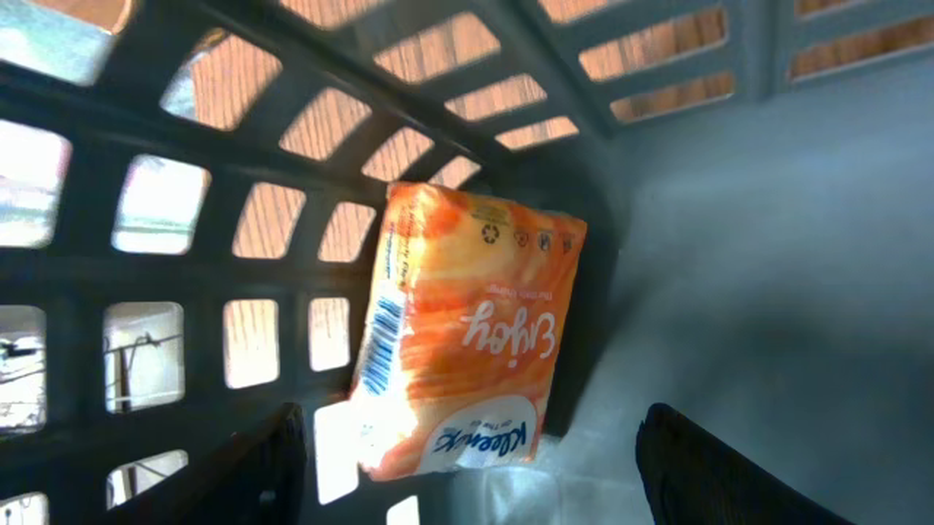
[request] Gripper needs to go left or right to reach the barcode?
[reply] left
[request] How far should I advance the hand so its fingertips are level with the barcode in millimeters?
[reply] 28
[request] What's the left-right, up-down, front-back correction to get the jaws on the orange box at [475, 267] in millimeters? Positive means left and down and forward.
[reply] [-2, -21, 32]
